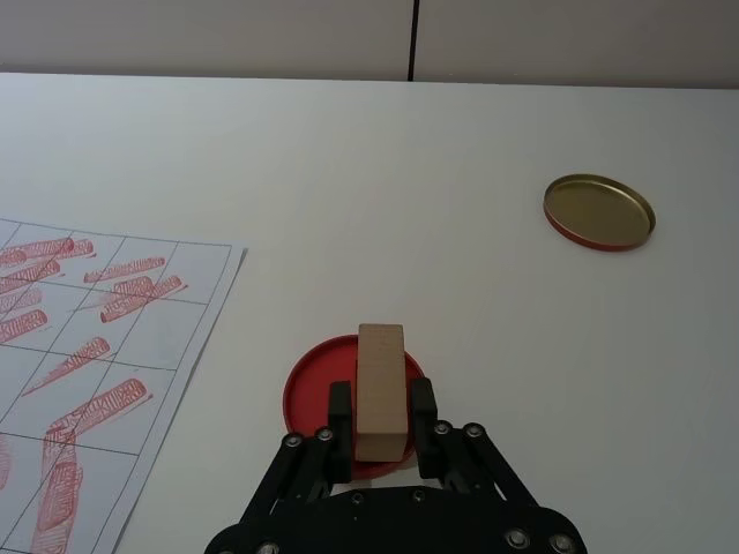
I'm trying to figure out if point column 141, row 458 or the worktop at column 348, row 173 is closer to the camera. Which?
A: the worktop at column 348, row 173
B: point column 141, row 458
B
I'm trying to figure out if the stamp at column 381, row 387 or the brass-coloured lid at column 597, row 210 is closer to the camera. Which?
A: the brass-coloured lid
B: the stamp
B
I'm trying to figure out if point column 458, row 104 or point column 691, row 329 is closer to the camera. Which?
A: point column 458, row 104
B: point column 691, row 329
B
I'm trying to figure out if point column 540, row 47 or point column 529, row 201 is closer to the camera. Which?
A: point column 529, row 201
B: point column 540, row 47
A
